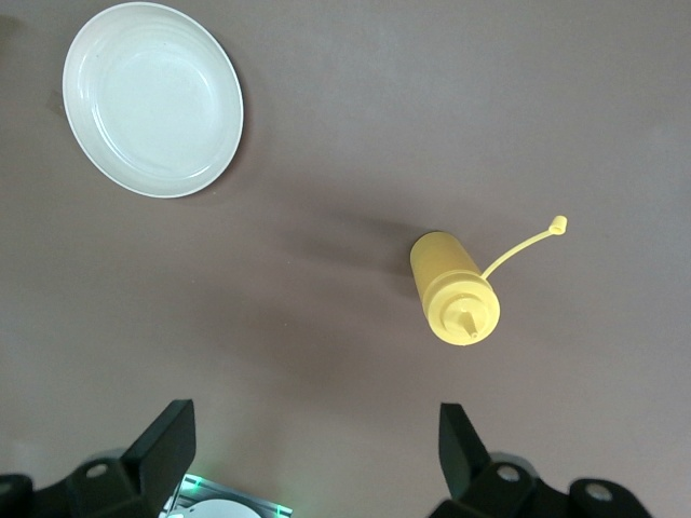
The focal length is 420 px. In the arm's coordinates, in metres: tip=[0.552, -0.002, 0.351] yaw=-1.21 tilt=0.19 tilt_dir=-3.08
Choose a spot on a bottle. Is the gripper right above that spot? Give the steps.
Bottle: pixel (454, 285)
Going straight down, the gripper lands at: (352, 224)
Offset right in the image ≈ 0.092 m
Offset up in the image ≈ -0.022 m
Image right, in the arm's axes = (cos(yaw), sin(yaw)) = (cos(-1.21), sin(-1.21)) = (0.353, -0.936)
Image up, in the arm's axes = (-sin(yaw), cos(yaw)) = (0.936, 0.353)
Move = offset right × image right + offset up × image up = 0.092 × (0.353, -0.936) + (-0.022) × (0.936, 0.353) = (0.012, -0.094) m
New position = tip + move = (0.552, -0.002) + (0.012, -0.094) = (0.564, -0.096) m
Length of the move = √(0.012² + (-0.094)²) = 0.095 m
Lined up (within 0.02 m)? 0.095 ≥ 0.02, so no
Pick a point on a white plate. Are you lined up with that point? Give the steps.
White plate: pixel (152, 99)
Going straight down, the gripper lands at: (352, 224)
Offset right in the image ≈ -0.225 m
Offset up in the image ≈ 0.145 m
Image right, in the arm's axes = (cos(yaw), sin(yaw)) = (cos(-1.21), sin(-1.21)) = (0.353, -0.936)
Image up, in the arm's axes = (-sin(yaw), cos(yaw)) = (0.936, 0.353)
Move = offset right × image right + offset up × image up = -0.225 × (0.353, -0.936) + 0.145 × (0.936, 0.353) = (0.056, 0.262) m
New position = tip + move = (0.552, -0.002) + (0.056, 0.262) = (0.608, 0.260) m
Length of the move = √(0.056² + 0.262²) = 0.268 m
Lined up (within 0.02 m)? 0.268 ≥ 0.02, so no
